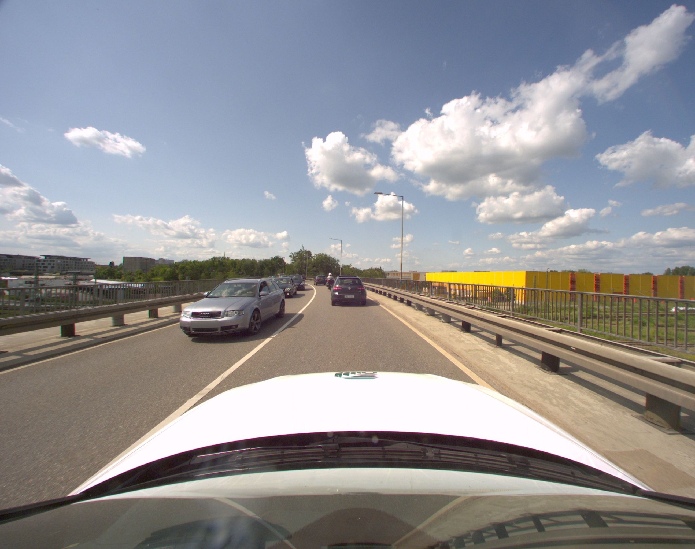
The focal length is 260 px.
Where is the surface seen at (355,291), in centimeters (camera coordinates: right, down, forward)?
(14, 84, 1186)

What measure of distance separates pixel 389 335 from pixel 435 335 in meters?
1.10

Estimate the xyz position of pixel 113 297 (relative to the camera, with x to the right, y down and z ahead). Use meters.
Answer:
(-9.60, 0.99, 10.47)

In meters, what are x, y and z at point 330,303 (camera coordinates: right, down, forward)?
(-1.19, 1.62, 14.20)

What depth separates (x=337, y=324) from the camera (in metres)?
8.05

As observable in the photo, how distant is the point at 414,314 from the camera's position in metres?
9.16

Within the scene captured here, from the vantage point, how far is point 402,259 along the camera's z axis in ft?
77.2

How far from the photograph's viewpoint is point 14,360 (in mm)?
4710

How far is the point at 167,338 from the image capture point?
678cm

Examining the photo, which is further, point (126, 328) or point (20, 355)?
point (126, 328)

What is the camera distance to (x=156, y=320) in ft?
28.6

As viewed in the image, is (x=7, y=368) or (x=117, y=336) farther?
(x=117, y=336)

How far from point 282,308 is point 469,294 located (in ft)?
26.6

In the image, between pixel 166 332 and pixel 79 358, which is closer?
pixel 79 358

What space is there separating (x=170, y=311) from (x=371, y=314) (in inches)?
316

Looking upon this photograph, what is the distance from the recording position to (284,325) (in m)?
7.96

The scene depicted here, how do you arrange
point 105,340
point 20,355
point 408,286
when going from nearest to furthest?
1. point 20,355
2. point 105,340
3. point 408,286

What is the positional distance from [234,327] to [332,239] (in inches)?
1848

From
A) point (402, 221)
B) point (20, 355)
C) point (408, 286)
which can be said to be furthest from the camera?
point (402, 221)

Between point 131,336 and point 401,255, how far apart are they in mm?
19787

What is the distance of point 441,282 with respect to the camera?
14.6 meters

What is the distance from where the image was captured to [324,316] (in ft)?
31.7

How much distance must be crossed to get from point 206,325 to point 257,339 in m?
1.20
